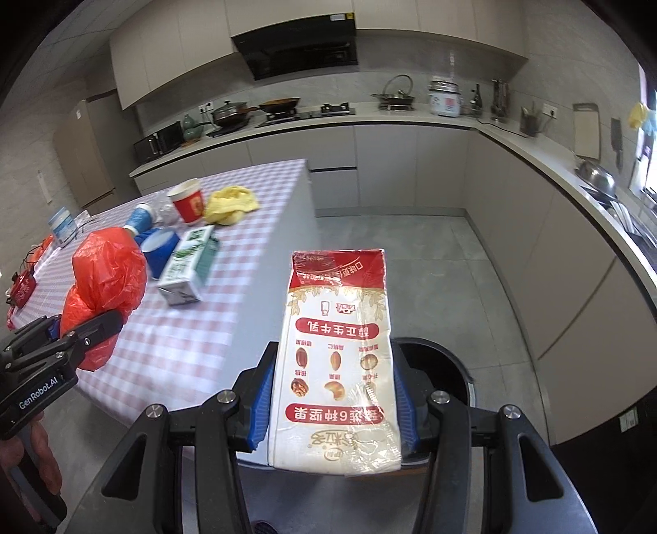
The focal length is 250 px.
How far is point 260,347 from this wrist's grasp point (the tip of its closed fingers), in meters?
0.241

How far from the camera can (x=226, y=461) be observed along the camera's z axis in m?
0.048

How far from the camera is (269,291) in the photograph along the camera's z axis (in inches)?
15.32

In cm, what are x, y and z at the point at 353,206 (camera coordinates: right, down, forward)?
(17.9, -60.8, 194.7)

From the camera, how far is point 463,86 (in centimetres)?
142.6

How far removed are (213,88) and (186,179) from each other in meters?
0.945

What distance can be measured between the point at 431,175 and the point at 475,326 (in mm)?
1148

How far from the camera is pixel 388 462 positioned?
72mm

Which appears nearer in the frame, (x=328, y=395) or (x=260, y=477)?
(x=328, y=395)

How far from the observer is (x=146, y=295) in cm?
32.0

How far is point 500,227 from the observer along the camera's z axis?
4.172ft

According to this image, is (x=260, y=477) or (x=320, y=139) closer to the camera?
(x=260, y=477)

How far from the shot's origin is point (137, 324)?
27.9cm

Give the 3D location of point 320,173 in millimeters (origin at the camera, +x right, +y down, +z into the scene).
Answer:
(-82, -814, 1757)

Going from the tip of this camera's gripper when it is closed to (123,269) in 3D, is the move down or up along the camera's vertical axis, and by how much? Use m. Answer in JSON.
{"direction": "up", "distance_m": 0.046}

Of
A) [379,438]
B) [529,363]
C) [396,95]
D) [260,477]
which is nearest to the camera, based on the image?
[379,438]

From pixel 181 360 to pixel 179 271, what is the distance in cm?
11.7

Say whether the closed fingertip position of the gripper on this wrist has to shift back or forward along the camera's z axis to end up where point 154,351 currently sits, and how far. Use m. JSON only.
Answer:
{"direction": "forward", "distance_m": 0.116}

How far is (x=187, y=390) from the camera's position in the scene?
0.690 ft

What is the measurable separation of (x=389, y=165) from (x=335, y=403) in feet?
6.062

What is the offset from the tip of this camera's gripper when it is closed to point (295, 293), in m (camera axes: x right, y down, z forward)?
(-0.018, -0.031, -0.007)

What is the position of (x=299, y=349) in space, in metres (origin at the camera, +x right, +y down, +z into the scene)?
(-0.013, 0.028, 0.104)

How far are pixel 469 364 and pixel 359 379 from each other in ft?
3.960

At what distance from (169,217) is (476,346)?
1.359 m

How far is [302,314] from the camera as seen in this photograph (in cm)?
11.5

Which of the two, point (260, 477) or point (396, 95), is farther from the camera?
point (396, 95)

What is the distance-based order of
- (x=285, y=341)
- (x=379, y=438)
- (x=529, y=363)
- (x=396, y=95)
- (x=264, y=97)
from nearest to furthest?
(x=379, y=438)
(x=285, y=341)
(x=529, y=363)
(x=396, y=95)
(x=264, y=97)
